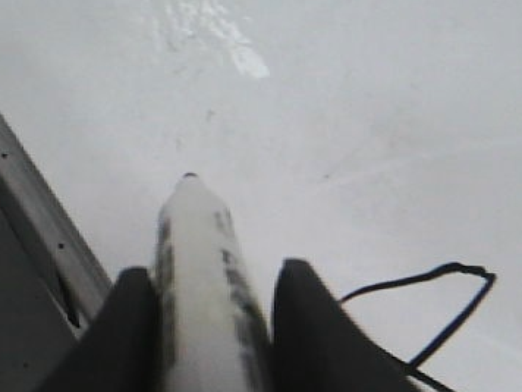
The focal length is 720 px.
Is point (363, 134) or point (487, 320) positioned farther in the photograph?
point (363, 134)

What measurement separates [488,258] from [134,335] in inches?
7.59

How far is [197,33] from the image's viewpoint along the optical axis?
1.046 ft

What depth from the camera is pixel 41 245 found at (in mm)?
349

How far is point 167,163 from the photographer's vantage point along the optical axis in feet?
1.058

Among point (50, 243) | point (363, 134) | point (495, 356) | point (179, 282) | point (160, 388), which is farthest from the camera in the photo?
point (50, 243)

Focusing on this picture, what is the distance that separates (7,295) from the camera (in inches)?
49.24

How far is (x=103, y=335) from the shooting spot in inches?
3.57

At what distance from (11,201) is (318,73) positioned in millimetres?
177

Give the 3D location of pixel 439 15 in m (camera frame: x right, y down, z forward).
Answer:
(0.066, -0.067, 0.267)

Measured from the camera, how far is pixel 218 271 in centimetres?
11.0

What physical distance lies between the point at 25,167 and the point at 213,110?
114 millimetres

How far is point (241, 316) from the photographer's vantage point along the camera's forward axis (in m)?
0.099

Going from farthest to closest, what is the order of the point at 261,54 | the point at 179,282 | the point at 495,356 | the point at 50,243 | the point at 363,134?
1. the point at 50,243
2. the point at 261,54
3. the point at 363,134
4. the point at 495,356
5. the point at 179,282

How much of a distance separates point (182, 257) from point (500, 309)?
6.76 inches

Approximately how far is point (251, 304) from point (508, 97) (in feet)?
0.606

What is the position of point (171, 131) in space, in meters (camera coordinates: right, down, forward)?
(-0.040, -0.029, 0.322)

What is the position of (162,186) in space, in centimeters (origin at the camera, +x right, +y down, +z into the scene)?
(-4.5, -0.5, 32.3)

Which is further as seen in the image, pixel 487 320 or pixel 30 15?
pixel 30 15

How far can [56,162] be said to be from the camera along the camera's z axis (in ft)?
1.162

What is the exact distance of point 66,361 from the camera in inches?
3.28

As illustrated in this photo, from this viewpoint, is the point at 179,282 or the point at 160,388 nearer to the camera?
the point at 160,388

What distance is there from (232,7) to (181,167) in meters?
0.075
